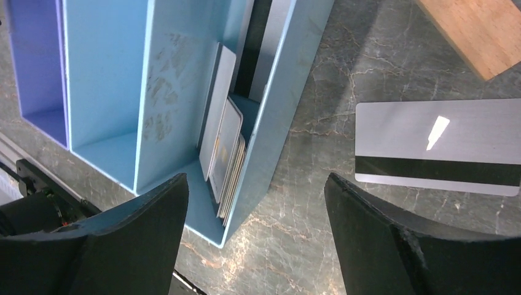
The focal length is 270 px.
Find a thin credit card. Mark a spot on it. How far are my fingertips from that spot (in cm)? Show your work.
Where the fingertips would meet: at (256, 178), depth ≈ 15.0 cm
Thin credit card: at (433, 144), depth ≈ 15.7 cm
Forward = object depth - fingertip depth = 15.7 - 15.0 = 0.7 cm
Right of the fingertips ≈ 10.5 cm
Down from the fingertips ≈ -1.9 cm
Distance = √(forward² + right² + down²) = √(0.7² + 10.5² + (-1.9)²) = 10.7 cm
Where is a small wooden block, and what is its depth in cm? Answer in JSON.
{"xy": [478, 24], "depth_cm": 12.3}
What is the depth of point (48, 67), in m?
0.224
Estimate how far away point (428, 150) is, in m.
0.159
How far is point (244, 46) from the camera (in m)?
0.190
